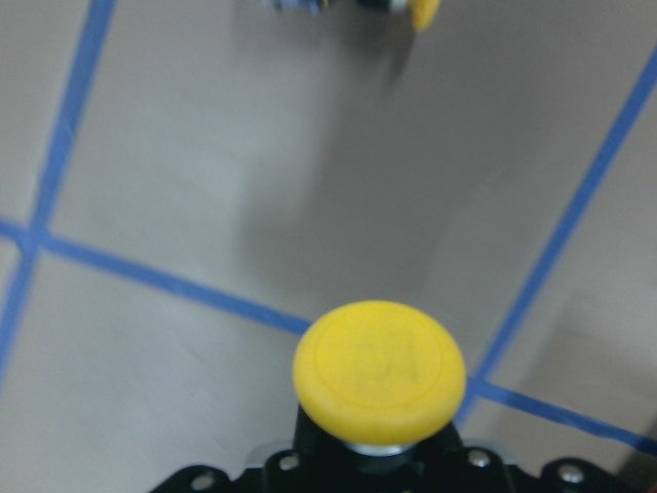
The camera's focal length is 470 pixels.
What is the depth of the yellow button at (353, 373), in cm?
11.6
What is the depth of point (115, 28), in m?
0.20
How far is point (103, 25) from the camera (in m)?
0.20
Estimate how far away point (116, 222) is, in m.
0.23
